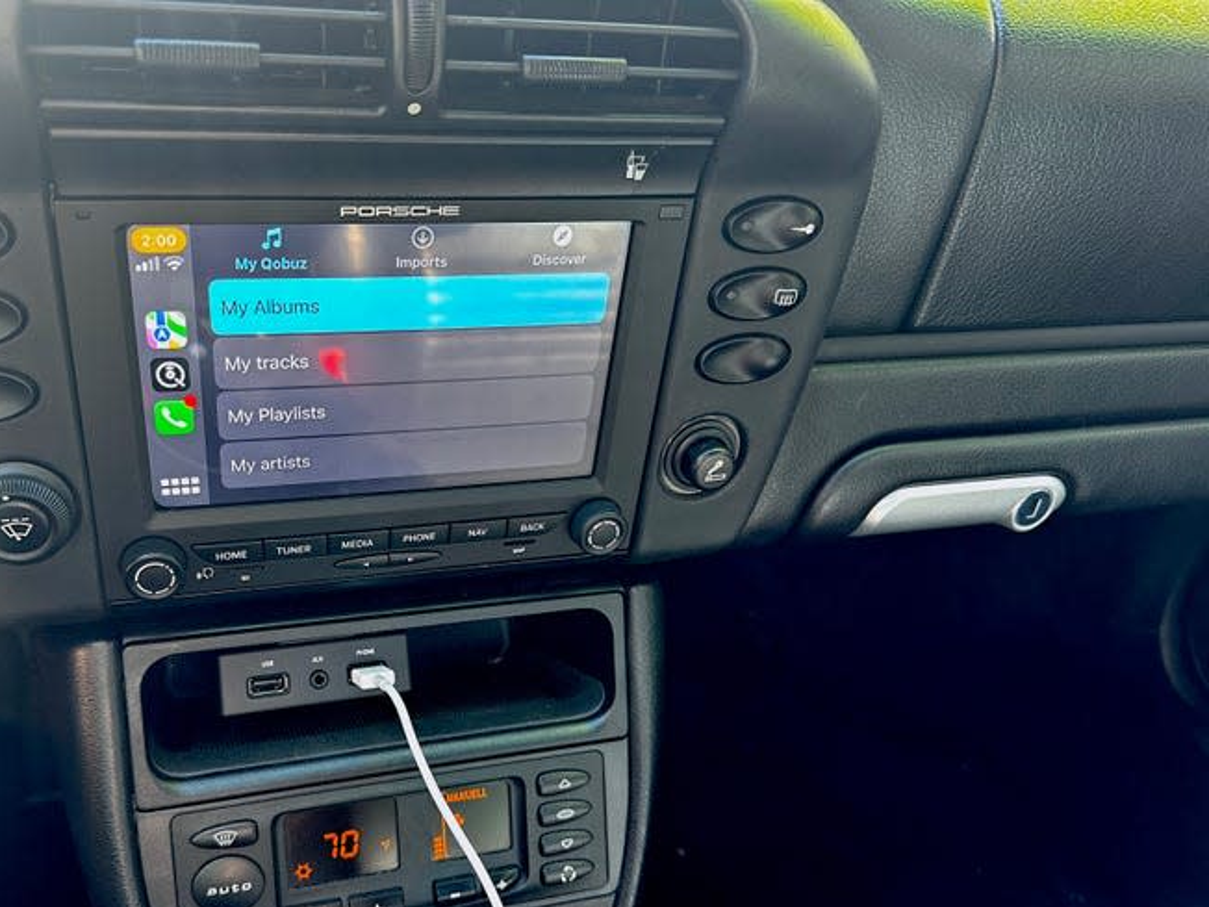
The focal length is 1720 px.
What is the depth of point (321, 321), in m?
0.537
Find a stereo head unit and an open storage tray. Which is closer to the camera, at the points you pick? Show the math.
Stereo head unit: at (362, 383), depth ≈ 55.2 cm
Open storage tray: at (440, 690), depth ≈ 67.0 cm
Depths: 55.2 < 67.0
Closer: stereo head unit
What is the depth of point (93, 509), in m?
0.550
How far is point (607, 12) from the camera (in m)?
0.506
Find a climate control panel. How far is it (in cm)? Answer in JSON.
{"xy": [386, 854], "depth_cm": 64.3}
